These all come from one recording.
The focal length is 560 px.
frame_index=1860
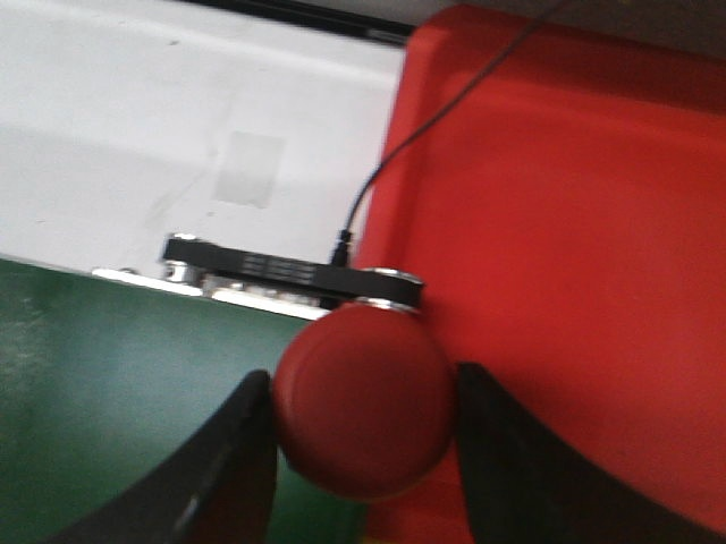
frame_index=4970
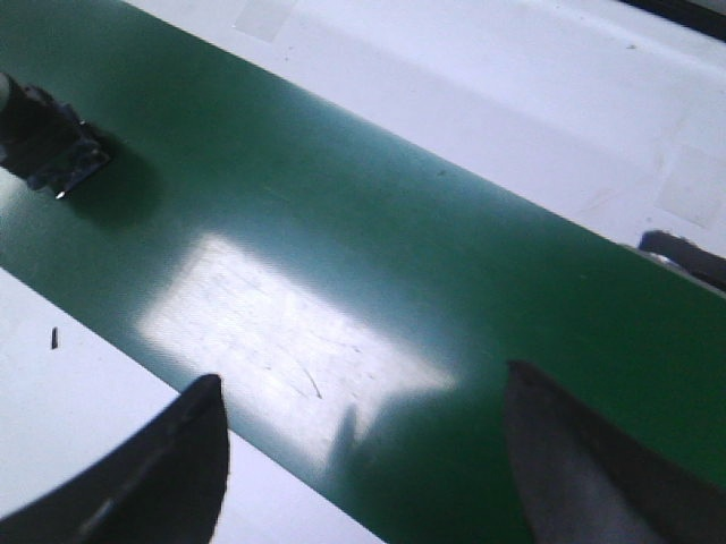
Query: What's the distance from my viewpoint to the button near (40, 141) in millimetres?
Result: Around 247mm
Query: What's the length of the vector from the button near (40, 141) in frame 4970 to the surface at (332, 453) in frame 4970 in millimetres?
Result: Around 185mm
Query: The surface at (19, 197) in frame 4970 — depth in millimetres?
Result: Around 271mm
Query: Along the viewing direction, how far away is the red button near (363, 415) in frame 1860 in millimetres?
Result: Around 105mm
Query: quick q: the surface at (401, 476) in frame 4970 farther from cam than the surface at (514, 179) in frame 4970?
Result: No
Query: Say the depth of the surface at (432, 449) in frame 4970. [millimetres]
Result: Around 219mm
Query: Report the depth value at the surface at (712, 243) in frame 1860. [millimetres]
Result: Around 297mm
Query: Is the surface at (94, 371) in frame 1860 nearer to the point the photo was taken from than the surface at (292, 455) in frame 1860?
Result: No
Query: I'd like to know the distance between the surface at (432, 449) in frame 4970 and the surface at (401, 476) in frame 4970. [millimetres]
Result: Around 16mm
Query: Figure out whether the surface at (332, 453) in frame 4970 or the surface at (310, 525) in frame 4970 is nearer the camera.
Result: The surface at (332, 453) in frame 4970
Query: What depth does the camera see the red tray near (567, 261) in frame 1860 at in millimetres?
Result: Around 293mm
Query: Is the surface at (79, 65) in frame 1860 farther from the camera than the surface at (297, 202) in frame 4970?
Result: Yes
